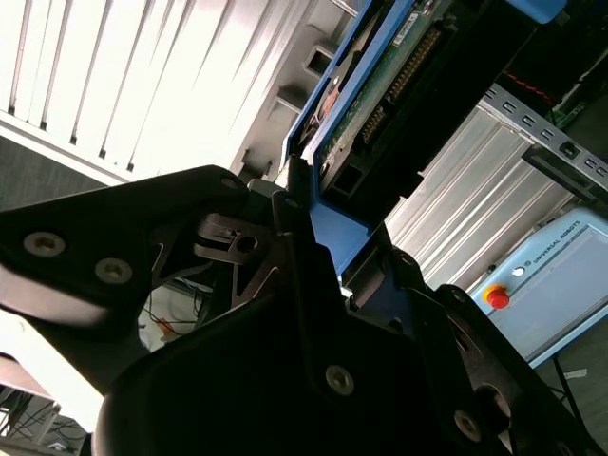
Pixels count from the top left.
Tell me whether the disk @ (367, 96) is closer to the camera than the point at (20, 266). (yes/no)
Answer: no
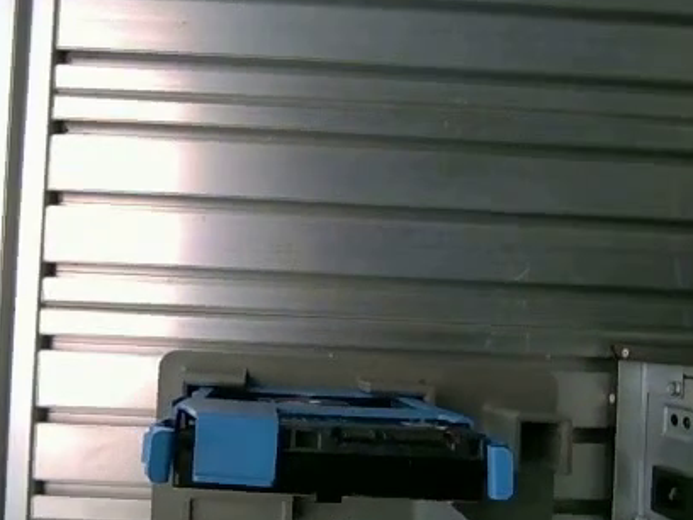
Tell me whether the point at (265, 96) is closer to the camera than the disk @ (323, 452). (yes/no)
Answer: no
